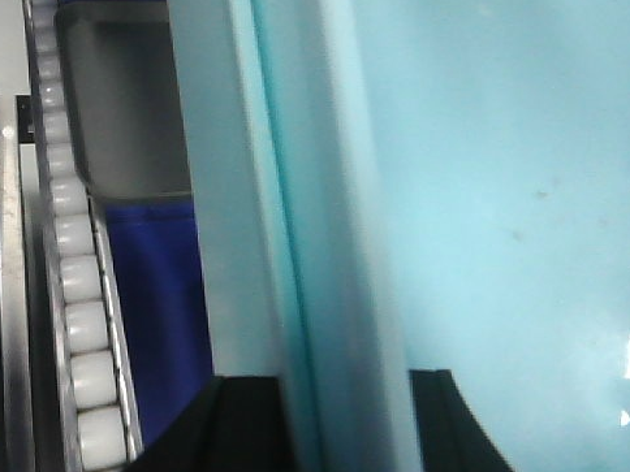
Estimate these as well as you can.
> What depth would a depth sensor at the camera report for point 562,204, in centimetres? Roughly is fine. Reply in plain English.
The distance from the camera to point 562,204 is 20 cm.
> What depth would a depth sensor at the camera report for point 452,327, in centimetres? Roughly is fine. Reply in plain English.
The distance from the camera to point 452,327 is 19 cm.
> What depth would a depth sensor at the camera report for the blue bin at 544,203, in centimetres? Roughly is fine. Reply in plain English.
The distance from the camera to the blue bin at 544,203 is 19 cm.
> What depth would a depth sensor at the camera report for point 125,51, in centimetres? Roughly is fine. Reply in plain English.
The distance from the camera to point 125,51 is 56 cm.
